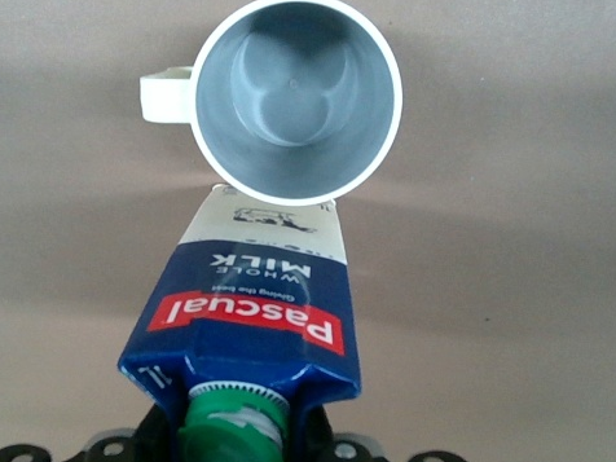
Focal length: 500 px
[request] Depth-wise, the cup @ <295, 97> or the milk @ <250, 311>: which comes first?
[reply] The milk is the nearer one.
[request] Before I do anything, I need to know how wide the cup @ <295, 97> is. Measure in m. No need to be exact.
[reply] Somewhere near 0.08 m.
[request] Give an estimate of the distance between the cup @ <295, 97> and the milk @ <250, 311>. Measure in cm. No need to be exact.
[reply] Close to 17 cm.
